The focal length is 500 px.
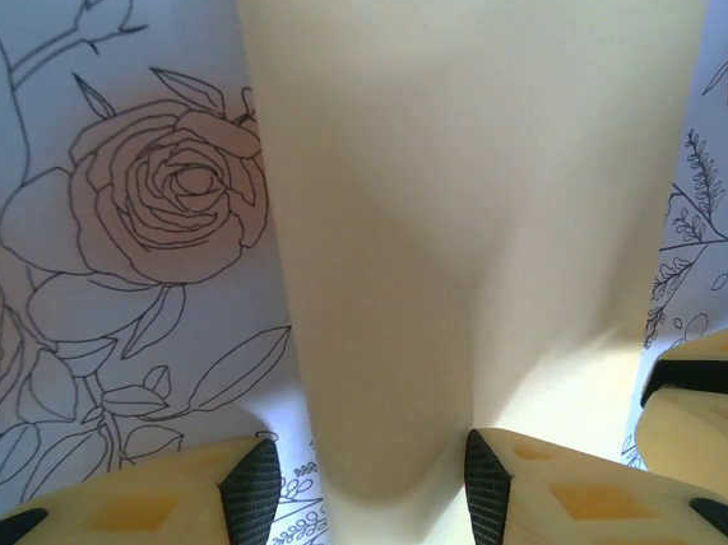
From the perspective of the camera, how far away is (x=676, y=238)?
119 millimetres

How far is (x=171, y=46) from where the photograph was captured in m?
0.062

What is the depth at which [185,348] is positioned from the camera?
0.077 meters

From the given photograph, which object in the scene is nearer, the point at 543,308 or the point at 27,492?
the point at 27,492

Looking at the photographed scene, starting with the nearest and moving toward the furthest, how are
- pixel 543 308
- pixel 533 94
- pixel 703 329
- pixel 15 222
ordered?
pixel 15 222
pixel 533 94
pixel 543 308
pixel 703 329

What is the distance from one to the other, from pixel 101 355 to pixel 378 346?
0.046 m

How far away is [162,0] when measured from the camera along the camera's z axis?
0.195 ft

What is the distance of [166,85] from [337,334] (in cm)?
4.8

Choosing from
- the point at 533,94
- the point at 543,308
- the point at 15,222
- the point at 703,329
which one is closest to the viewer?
the point at 15,222

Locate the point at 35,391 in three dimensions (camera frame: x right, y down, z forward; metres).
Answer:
(-0.047, 0.017, 0.070)

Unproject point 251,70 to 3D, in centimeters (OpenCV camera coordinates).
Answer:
(-1.5, -2.7, 6.7)

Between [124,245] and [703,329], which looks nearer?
[124,245]

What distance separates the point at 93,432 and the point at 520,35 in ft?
0.307

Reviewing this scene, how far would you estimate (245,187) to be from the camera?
0.236 feet

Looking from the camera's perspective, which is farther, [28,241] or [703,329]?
[703,329]

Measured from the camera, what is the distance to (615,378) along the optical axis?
12.9cm

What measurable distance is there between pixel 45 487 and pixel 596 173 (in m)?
0.113

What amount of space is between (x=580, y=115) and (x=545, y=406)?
0.223 feet

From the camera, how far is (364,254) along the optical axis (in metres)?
0.084

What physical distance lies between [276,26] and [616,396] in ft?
0.403

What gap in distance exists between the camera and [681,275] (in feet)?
0.412

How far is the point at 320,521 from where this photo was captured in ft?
0.339

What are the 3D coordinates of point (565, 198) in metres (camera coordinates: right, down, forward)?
(0.040, -0.015, 0.099)
